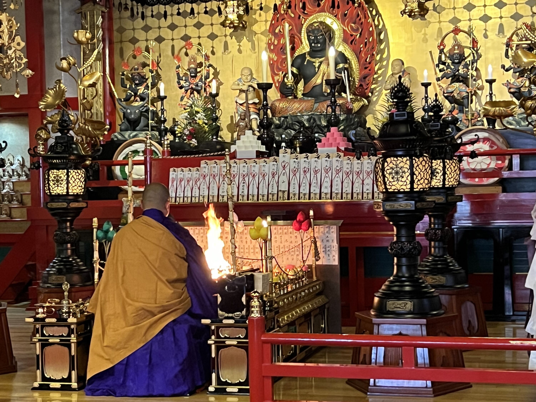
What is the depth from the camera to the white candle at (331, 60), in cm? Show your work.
Edge pixels: (331, 45), (331, 79)
True span across the view ≈ 31.6 cm
Span in the image = 79 - 45 = 34 px
Focal length ≈ 790 px
Depth = focal length * true span / span in the image = 790 * 31.6 / 34 = 734.2 cm
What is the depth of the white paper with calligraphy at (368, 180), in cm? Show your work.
Edge pixels: (367, 156), (366, 199)
True span across the view ≈ 35.3 cm
Span in the image = sqrt((367 - 366)^2 + (199 - 156)^2) = 43 px
Depth = focal length * true span / span in the image = 790 * 35.3 / 43 = 648.5 cm
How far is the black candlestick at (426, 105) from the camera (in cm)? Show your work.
Edge pixels: (426, 81), (426, 124)
True span across the view ≈ 31.2 cm
Span in the image = 124 - 81 = 43 px
Depth = focal length * true span / span in the image = 790 * 31.2 / 43 = 573.2 cm
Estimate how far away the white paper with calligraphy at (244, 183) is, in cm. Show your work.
Edge pixels: (244, 159), (243, 201)
True span across the view ≈ 35.9 cm
Span in the image = sqrt((244 - 243)^2 + (201 - 159)^2) = 42 px
Depth = focal length * true span / span in the image = 790 * 35.9 / 42 = 675.3 cm
